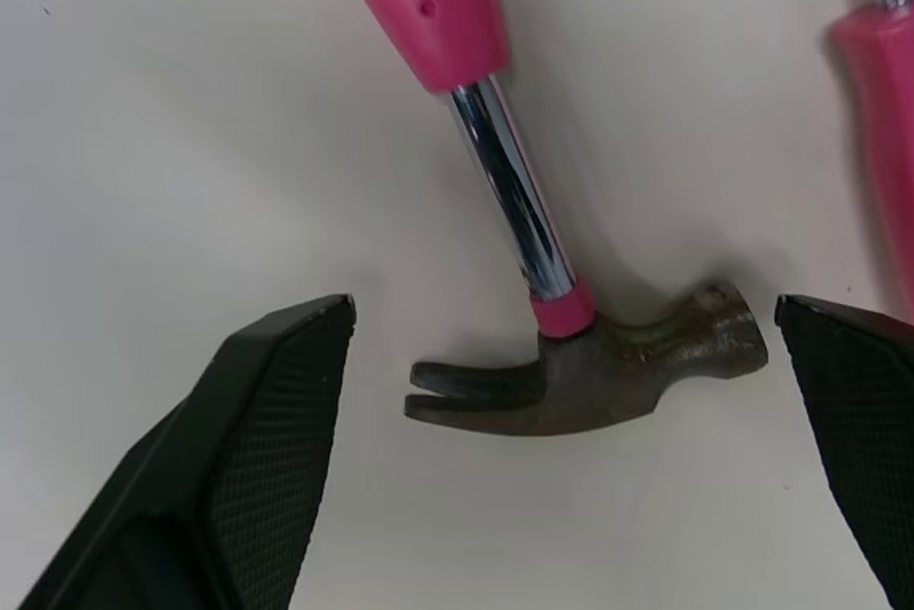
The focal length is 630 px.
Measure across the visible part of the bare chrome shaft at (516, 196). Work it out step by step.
Physical size ≈ 4.1 cm
Endpoints: (471, 86), (558, 298)
Apparent size = √((558 − 471)² + (298 − 86)²) = 229 px
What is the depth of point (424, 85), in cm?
9.8
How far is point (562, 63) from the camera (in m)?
0.11
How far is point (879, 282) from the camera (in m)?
0.13
